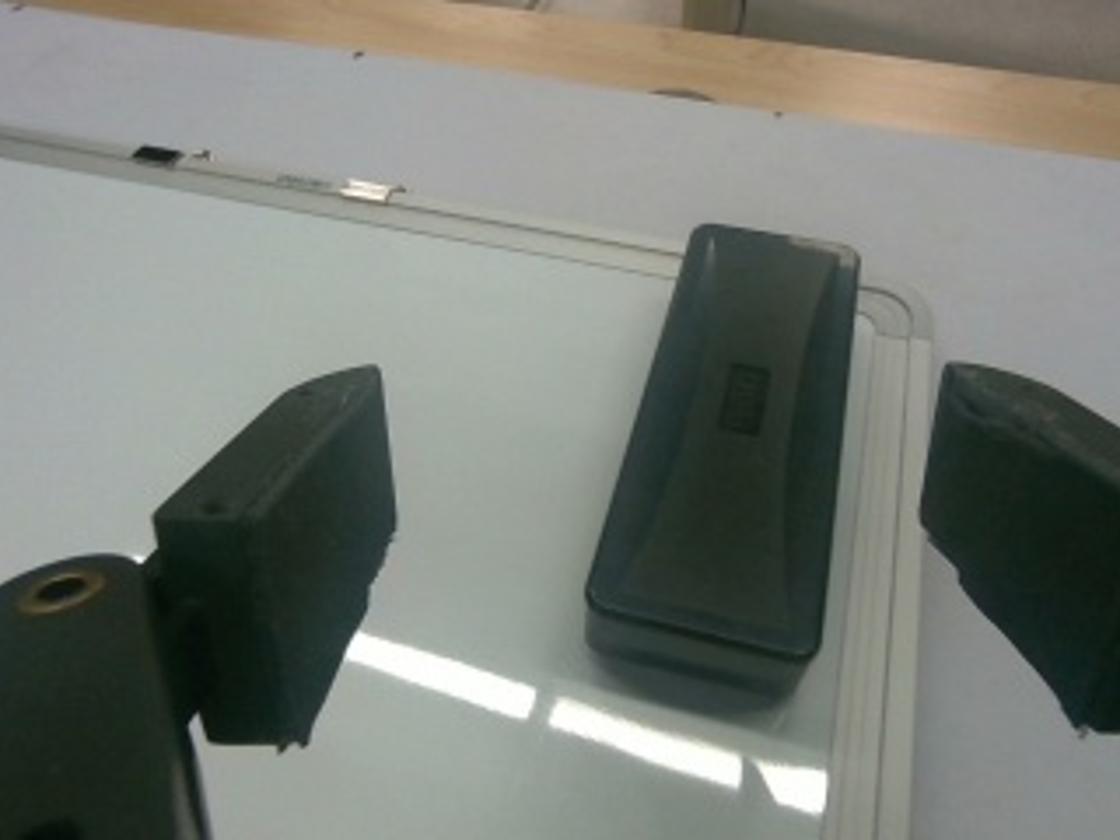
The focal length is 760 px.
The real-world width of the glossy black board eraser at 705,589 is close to 5.0 centimeters.
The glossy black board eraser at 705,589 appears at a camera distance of 16.4 centimeters.
